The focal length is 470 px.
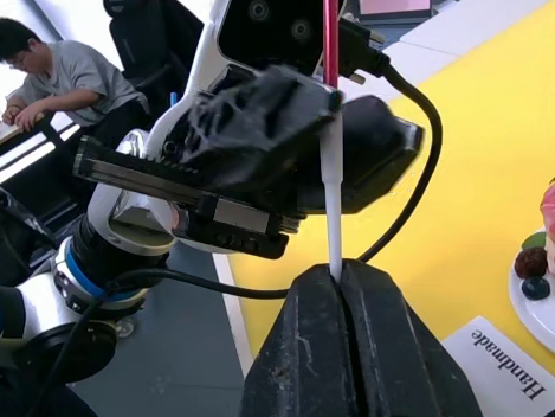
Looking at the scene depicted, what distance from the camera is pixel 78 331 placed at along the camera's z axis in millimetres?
314

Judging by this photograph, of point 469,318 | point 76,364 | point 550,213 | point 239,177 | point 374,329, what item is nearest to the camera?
point 374,329

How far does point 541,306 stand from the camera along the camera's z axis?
236 millimetres

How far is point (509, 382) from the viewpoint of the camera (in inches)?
8.50

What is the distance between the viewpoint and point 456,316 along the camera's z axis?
27.5 cm

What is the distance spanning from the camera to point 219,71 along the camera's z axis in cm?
17.8

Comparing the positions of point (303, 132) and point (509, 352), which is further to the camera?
point (509, 352)

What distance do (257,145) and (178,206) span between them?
6.3cm

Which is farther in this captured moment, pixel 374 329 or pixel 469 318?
pixel 469 318

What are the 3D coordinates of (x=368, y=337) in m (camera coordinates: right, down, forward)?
(0.013, 0.019, 0.066)

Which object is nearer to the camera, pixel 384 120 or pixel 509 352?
pixel 384 120

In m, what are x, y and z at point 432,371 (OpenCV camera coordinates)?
(0.022, 0.023, 0.063)

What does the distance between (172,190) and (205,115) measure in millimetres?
24

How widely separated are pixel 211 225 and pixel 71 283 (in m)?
0.207

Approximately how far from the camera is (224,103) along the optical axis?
4.98 inches

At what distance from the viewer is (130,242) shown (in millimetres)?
286

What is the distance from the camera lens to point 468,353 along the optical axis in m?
0.238

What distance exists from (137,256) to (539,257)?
241 mm

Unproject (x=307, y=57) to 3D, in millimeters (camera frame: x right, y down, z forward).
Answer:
(11, -56, 174)

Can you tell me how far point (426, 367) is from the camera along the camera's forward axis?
0.206 feet

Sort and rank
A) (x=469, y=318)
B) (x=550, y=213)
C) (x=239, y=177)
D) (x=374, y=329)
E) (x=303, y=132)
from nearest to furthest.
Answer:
(x=374, y=329)
(x=303, y=132)
(x=239, y=177)
(x=550, y=213)
(x=469, y=318)

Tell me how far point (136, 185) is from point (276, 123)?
0.058m

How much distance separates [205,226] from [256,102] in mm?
59
